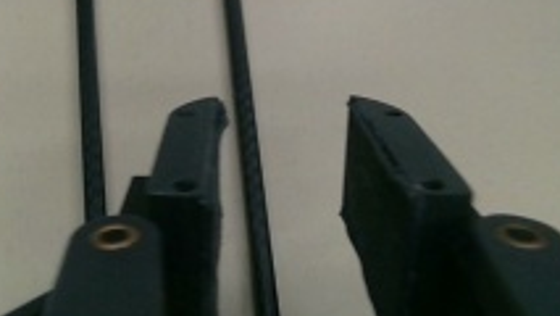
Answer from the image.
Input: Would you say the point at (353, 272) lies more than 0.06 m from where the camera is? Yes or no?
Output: yes
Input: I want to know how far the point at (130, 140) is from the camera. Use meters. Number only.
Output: 0.146
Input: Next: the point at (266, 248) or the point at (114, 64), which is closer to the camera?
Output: point at (266, 248)
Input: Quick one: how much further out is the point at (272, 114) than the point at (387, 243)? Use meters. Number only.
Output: 0.078
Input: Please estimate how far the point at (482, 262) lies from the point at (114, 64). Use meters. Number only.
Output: 0.121
